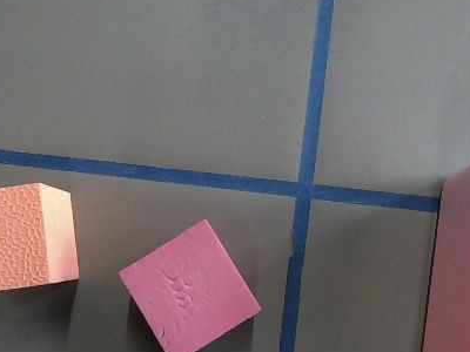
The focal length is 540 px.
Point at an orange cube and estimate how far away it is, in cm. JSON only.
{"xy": [11, 234], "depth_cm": 32.0}
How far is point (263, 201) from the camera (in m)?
0.37
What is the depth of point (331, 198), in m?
0.36
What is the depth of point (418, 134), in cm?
36.0
